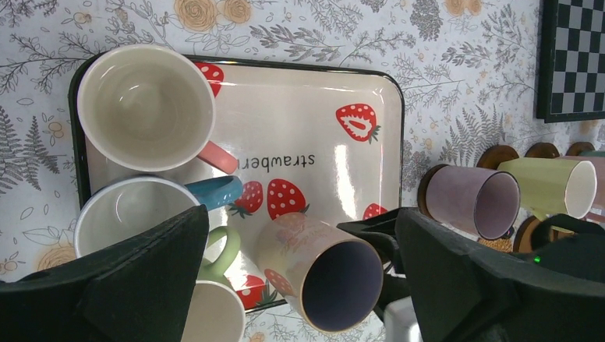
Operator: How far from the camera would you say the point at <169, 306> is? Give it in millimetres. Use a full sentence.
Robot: The point at <169, 306> lies at roughly 107 mm from the camera.
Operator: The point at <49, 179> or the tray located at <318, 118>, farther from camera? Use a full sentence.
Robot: Depth comparison of the point at <49, 179> and the tray located at <318, 118>: the farther is the tray located at <318, 118>.
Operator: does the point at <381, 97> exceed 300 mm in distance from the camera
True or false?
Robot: true
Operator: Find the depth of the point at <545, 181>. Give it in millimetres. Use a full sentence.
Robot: The camera is separated from the point at <545, 181> by 452 mm.
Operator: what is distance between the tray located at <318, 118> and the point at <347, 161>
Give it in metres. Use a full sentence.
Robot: Taking depth into account, the tray located at <318, 118> and the point at <347, 161> are 0.067 m apart.
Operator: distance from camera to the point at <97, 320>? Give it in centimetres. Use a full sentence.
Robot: The camera is separated from the point at <97, 320> by 6.9 cm.
